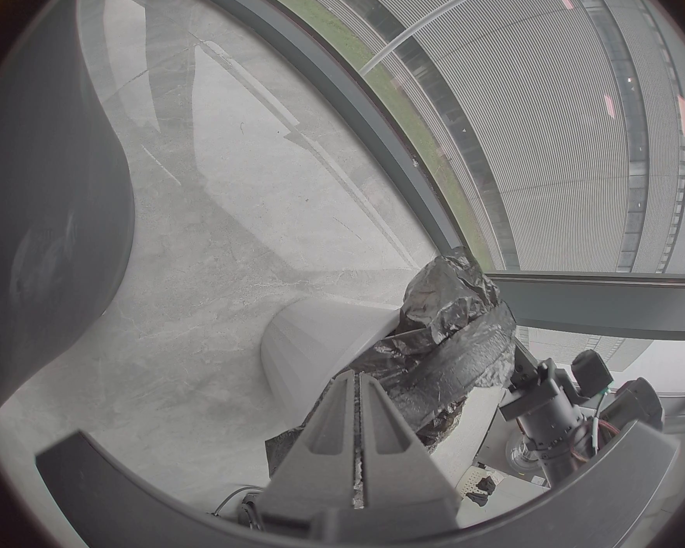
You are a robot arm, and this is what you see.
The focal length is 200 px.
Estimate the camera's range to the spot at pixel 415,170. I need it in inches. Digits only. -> 17.8
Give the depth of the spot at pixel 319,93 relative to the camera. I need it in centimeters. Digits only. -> 34.4
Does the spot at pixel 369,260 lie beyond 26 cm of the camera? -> Yes
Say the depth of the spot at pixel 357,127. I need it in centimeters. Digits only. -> 38.5
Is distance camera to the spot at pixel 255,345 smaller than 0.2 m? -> No
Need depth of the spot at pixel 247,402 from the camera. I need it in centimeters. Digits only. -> 29.6
